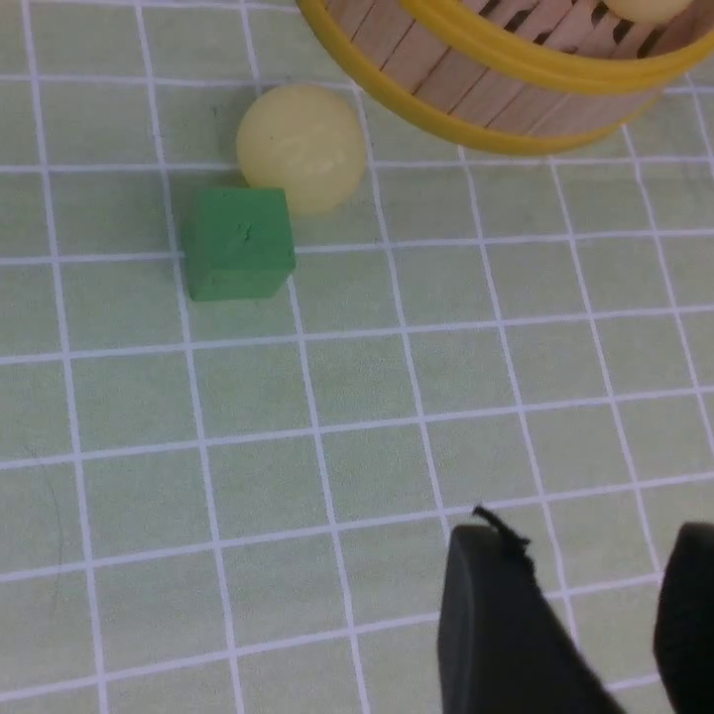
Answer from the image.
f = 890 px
Is the green cube at pixel (238,242)'s width bigger than 20 millimetres? Answer: Yes.
